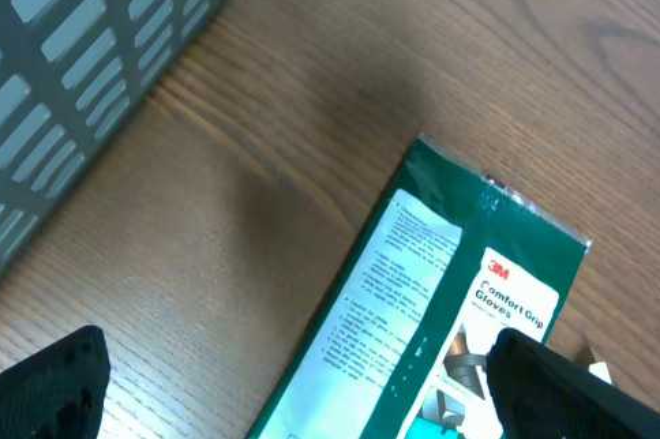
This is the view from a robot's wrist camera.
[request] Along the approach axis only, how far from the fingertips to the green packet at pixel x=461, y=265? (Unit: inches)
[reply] Approx. 6.4in
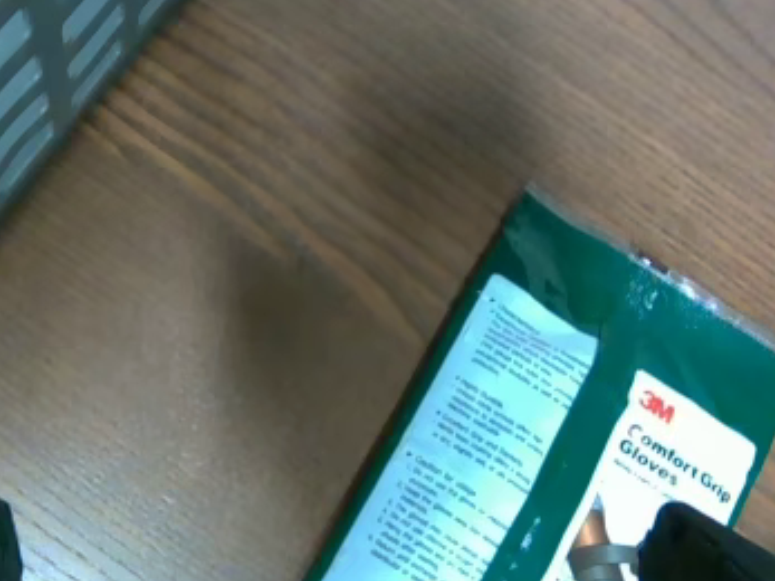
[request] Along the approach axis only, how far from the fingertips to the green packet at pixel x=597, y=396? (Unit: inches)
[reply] Approx. 6.4in
